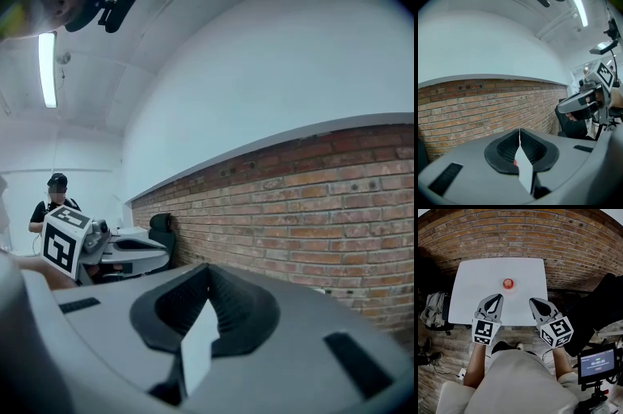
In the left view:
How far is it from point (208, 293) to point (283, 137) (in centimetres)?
53.7

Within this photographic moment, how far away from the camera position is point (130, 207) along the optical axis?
83.45 inches

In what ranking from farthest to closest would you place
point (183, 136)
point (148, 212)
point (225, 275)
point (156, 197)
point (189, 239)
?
point (148, 212) > point (156, 197) > point (189, 239) > point (183, 136) > point (225, 275)

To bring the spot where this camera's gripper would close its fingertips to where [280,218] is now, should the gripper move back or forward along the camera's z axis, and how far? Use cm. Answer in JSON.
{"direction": "forward", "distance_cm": 38.9}

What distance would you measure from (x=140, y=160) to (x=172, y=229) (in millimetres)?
872

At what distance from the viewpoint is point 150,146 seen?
1.054 m

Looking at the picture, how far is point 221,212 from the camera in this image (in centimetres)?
72.4

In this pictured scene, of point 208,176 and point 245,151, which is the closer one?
point 245,151

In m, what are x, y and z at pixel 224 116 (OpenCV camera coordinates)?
(0.077, -0.429, 0.497)

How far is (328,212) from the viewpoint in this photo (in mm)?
352

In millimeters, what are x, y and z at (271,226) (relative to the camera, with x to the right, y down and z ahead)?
(302, 95, 528)

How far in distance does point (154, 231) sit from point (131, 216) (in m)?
1.344

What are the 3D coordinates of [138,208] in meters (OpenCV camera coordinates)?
(-1.075, 0.020, 1.804)

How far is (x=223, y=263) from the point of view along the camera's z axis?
0.734 metres

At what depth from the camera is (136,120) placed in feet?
4.705

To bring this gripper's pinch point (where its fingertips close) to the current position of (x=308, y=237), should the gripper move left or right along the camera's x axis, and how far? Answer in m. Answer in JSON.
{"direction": "right", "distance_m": 0.424}

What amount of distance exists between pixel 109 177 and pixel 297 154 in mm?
2692

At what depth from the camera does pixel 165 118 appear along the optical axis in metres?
0.861

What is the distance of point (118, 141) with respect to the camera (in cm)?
203.4

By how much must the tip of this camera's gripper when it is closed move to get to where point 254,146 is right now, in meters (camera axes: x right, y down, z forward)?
(0.200, -0.312, 0.363)

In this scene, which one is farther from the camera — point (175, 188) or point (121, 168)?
point (121, 168)

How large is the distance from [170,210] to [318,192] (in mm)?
1091

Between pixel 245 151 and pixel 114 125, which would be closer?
pixel 245 151

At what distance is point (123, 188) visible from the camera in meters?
1.888

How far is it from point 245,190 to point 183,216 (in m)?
0.560

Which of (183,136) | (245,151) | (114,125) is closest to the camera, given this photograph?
(245,151)

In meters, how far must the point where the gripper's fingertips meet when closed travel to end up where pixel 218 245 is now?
0.681
